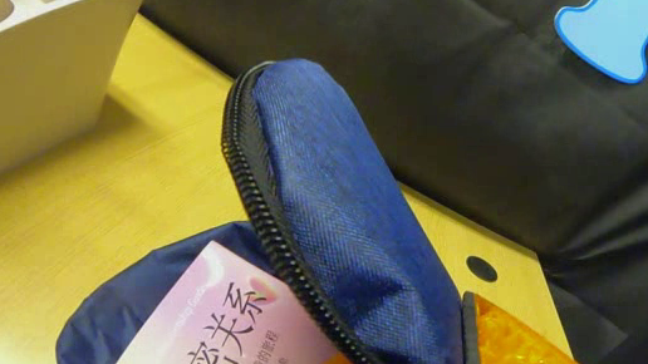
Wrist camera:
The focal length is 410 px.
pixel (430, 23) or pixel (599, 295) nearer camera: pixel (430, 23)
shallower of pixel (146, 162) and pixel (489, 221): pixel (146, 162)
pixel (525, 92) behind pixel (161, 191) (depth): 7.4 centimeters
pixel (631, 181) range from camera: 46.9 centimeters
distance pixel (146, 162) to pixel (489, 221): 48.4 centimeters
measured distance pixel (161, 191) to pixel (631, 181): 61.9 centimeters
